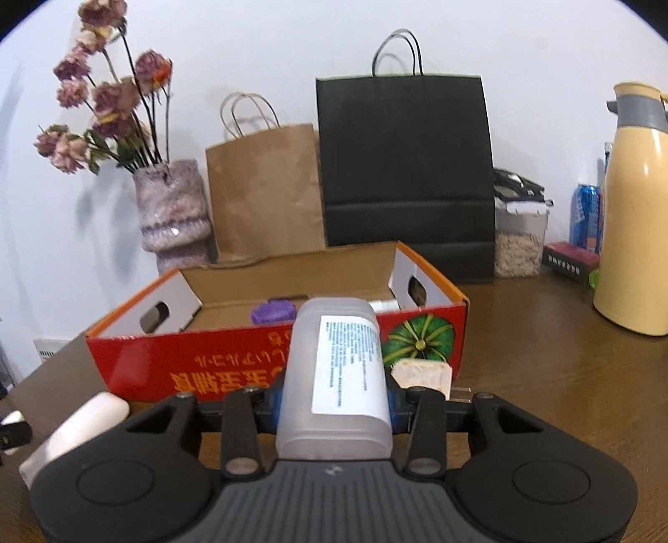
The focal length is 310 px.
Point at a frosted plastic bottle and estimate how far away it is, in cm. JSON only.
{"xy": [335, 412], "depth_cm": 8.8}
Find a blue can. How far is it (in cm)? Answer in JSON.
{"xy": [588, 223], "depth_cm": 45.0}
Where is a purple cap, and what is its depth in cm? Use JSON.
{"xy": [272, 312], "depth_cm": 35.9}
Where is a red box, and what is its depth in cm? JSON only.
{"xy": [205, 347], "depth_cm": 21.6}
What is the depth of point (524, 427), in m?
0.069
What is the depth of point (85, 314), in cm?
69.9
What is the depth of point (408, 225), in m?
0.432
